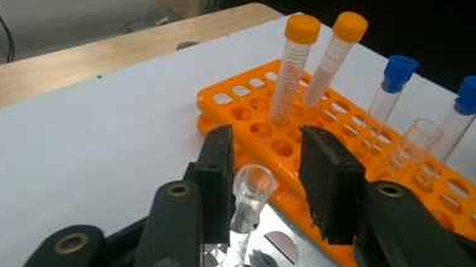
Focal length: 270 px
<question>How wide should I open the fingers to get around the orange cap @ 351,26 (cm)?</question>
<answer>2.0 cm.</answer>
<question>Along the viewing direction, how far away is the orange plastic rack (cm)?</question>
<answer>23.2 cm.</answer>
